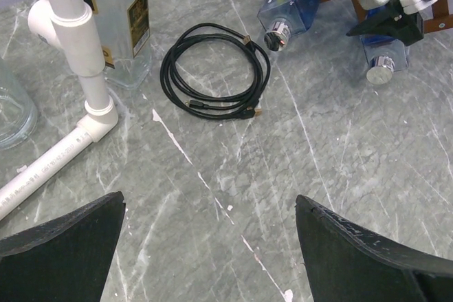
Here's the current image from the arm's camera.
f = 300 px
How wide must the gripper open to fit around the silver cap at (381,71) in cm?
3.1cm

